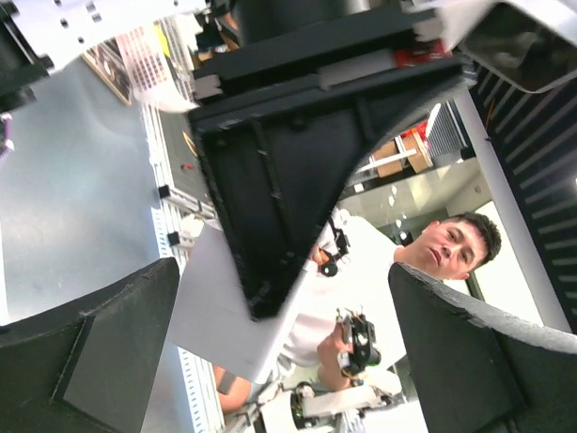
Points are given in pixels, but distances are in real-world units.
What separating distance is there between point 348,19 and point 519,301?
14.441ft

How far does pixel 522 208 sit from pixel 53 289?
13.485 ft

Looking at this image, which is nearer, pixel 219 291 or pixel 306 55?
pixel 306 55

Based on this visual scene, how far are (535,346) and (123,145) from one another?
787 mm

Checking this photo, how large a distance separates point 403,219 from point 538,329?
4.469 metres

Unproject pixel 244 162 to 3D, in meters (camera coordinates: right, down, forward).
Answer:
(-0.017, -0.020, 0.140)

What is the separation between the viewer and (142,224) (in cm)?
71.1

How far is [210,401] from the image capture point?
0.746 meters

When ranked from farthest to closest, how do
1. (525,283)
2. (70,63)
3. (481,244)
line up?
(525,283), (481,244), (70,63)

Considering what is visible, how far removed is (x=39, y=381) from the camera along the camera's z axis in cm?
6.5

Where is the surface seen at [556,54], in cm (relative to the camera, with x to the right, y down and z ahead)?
(10.3, -6.2, 13.9)

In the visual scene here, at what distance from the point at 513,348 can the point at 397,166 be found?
13.017 feet

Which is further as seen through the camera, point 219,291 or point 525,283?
point 525,283

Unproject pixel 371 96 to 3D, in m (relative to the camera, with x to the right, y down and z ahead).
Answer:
(0.029, -0.042, 0.128)

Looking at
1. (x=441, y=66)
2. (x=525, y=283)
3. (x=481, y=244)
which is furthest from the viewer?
(x=525, y=283)

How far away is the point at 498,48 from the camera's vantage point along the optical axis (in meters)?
0.156

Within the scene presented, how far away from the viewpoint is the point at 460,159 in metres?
3.822

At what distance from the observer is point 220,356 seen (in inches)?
6.36

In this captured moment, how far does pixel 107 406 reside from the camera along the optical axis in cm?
9.0

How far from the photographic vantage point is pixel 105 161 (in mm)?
658

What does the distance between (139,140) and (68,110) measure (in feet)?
0.674

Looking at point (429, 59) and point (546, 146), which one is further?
point (546, 146)

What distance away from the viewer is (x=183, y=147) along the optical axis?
1.023 meters
